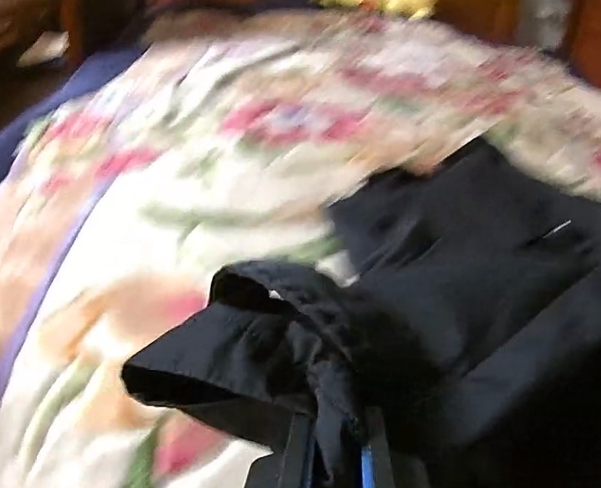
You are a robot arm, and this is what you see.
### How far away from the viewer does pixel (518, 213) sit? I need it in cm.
36.8

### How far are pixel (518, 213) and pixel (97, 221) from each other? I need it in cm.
37.3

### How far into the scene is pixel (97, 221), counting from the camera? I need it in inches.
14.4

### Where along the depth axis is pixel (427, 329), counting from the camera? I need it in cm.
16.7

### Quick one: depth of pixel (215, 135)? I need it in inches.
20.8

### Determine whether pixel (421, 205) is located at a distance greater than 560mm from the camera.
no

